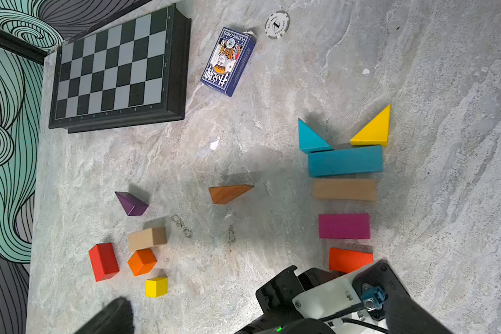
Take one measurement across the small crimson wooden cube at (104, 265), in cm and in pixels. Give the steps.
Actual size ≈ 6.2 cm
Opposite edges: (99, 244), (108, 278)
Size in pixels = sqrt((108 - 99)^2 + (278 - 244)^2) = 35 px
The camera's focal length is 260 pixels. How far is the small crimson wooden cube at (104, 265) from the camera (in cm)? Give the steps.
Depth = focal length * actual size / size in pixels = 260 * 6.2 / 35 = 46.1 cm
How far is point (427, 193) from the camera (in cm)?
29.7
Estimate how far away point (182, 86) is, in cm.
46.4
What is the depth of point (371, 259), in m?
0.309
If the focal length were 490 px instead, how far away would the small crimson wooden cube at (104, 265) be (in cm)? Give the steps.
Depth = focal length * actual size / size in pixels = 490 * 6.2 / 35 = 86.8 cm
